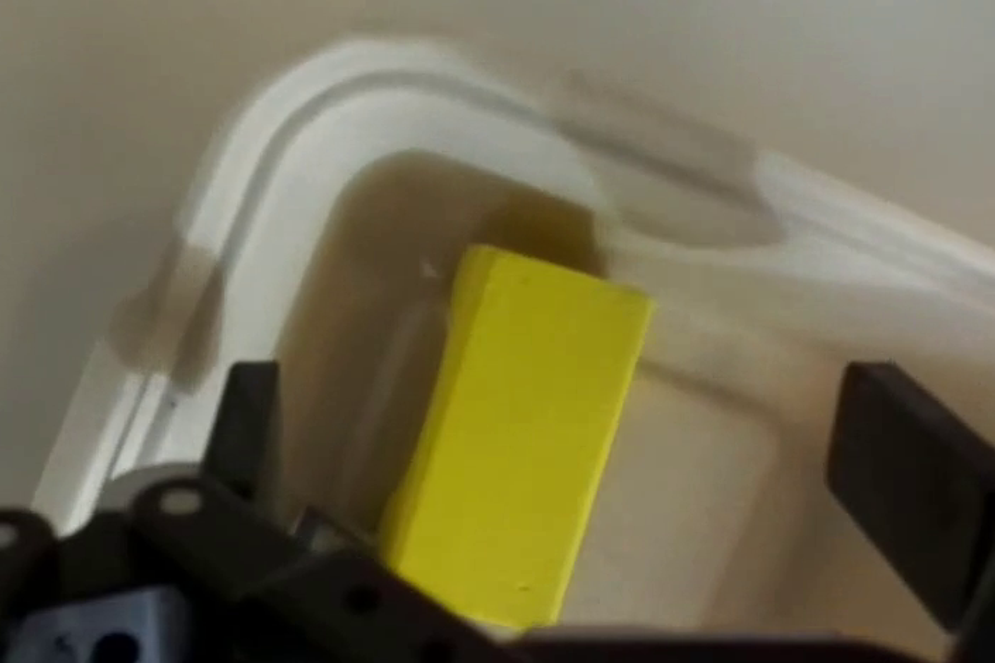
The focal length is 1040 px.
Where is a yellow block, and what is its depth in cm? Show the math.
Pixel: (493, 501)
Edges: (427, 416), (603, 469)
Apparent size = sqrt((603 - 427)^2 + (469 - 416)^2) = 184 px
Real size: about 2.9 cm
Depth = focal length * real size / apparent size = 1040 * 2.9 / 184 = 16.4 cm
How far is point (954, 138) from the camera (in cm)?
19.9
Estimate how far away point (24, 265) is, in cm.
20.0
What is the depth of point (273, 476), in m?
0.139
